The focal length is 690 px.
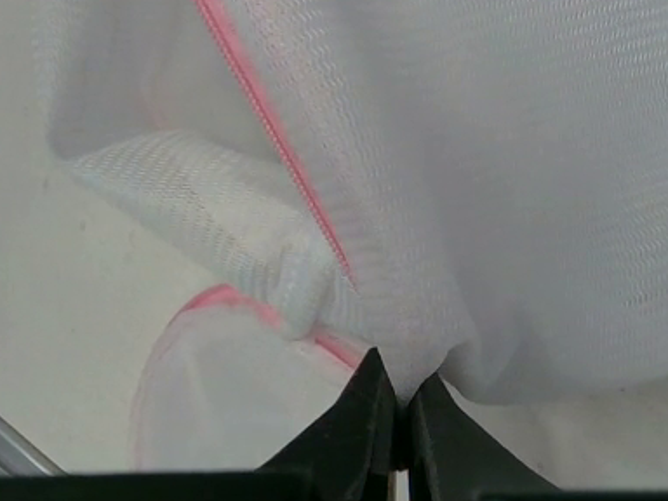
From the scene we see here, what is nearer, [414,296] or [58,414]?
[414,296]

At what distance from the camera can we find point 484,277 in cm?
14.0

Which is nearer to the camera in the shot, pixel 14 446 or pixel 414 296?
pixel 414 296

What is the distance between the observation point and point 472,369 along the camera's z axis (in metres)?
0.135

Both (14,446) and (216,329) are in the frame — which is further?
(14,446)

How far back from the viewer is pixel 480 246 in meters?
0.141

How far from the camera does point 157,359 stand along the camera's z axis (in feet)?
0.896

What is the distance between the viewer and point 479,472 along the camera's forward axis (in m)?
0.079

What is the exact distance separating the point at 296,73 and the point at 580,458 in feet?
0.482

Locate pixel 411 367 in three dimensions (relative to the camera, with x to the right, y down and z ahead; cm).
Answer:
(1.4, 2.1, 12.4)

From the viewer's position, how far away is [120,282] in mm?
276

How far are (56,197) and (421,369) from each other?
21.3 cm

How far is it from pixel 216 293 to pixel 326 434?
0.163 m

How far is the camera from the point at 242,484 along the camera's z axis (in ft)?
0.114

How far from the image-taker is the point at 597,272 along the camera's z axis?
16.0cm

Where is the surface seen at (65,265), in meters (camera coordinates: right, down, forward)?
(-0.108, 0.006, 0.289)
